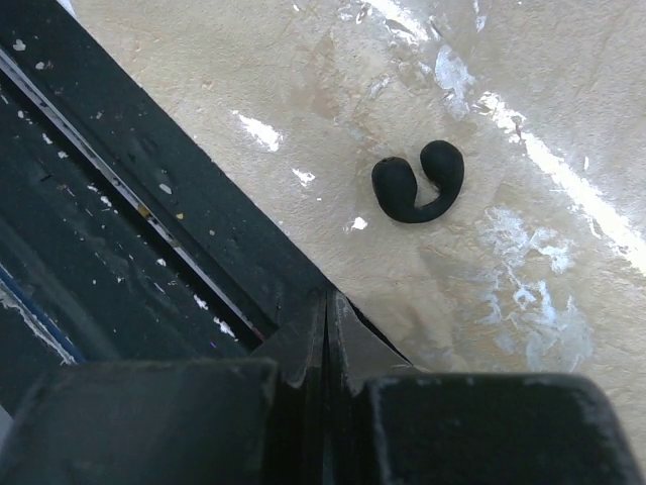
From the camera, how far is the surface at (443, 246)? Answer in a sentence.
Looking through the camera, the surface at (443, 246) is about 0.125m away.
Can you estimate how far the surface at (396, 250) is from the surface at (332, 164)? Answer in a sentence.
As the crow flies, the surface at (332, 164) to the surface at (396, 250) is 0.035m.
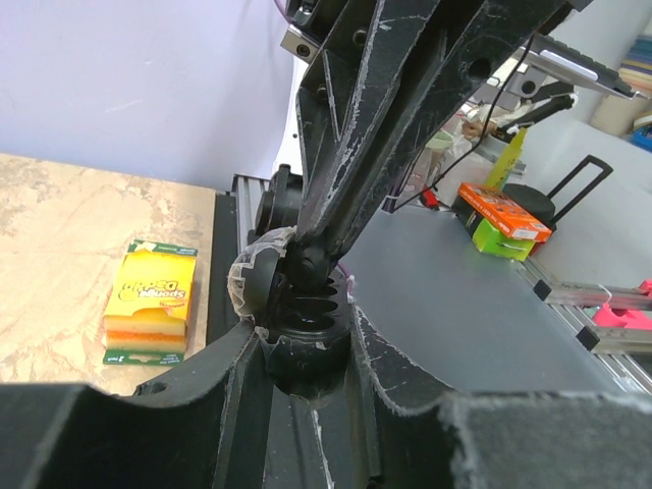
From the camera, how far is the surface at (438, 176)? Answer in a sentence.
Looking through the camera, the surface at (438, 176) is about 0.860m away.
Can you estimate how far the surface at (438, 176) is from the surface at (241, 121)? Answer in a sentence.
As the crow flies, the surface at (241, 121) to the surface at (438, 176) is 0.430m.
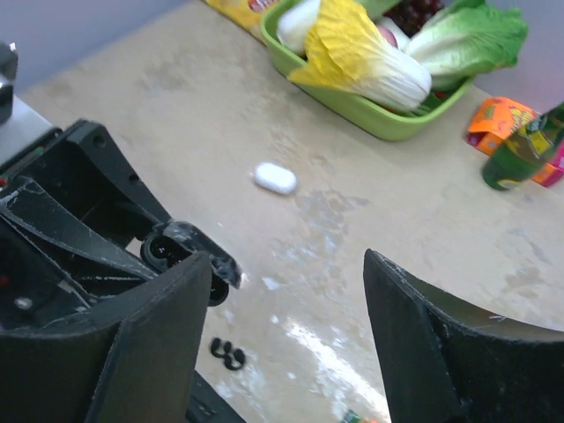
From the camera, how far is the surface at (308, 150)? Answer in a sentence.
Looking through the camera, the surface at (308, 150) is about 0.573m away.
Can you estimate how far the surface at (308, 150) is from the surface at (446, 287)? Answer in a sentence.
As the crow flies, the surface at (446, 287) to the surface at (308, 150) is 0.295m.
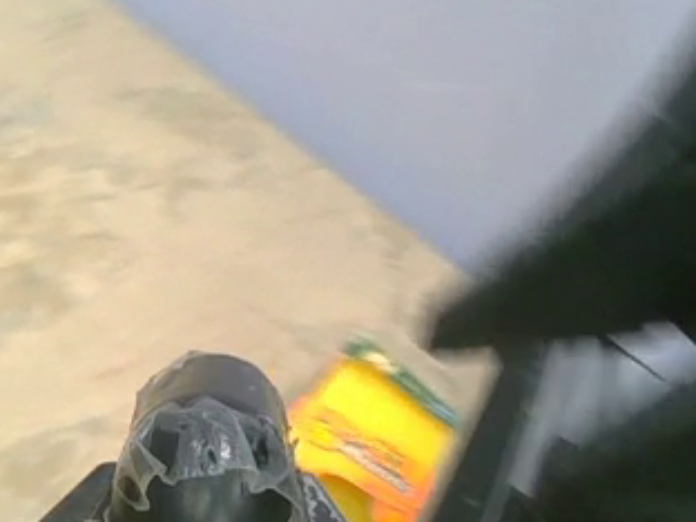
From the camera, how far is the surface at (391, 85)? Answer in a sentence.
Looking through the camera, the surface at (391, 85) is about 0.732m away.
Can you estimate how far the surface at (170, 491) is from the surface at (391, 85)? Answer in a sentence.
As the crow flies, the surface at (391, 85) to the surface at (170, 491) is 0.652m.
